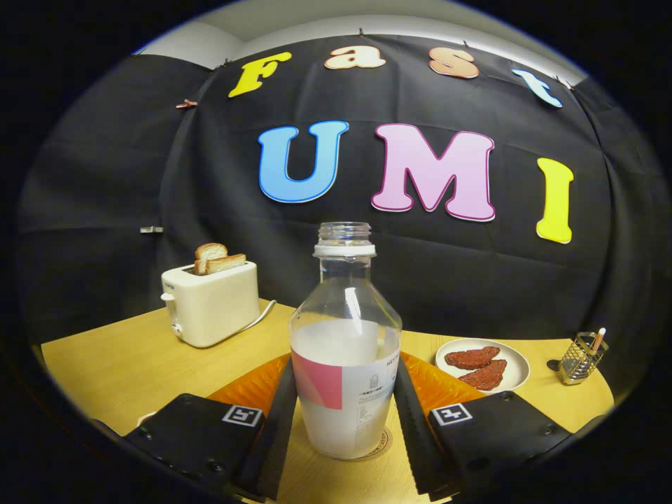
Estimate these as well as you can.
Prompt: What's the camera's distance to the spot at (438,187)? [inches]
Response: Relative to the camera, the spot at (438,187) sits at a depth of 21.1 inches.

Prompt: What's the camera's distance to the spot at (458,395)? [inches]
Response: Relative to the camera, the spot at (458,395) sits at a depth of 2.9 inches.

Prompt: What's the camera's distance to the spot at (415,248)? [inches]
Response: Relative to the camera, the spot at (415,248) sits at a depth of 22.6 inches.

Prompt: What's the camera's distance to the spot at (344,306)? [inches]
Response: Relative to the camera, the spot at (344,306) sits at a depth of 4.0 inches.

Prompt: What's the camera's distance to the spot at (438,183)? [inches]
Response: Relative to the camera, the spot at (438,183) sits at a depth of 21.0 inches.

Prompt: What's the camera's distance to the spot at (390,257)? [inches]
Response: Relative to the camera, the spot at (390,257) sits at a depth of 23.6 inches.

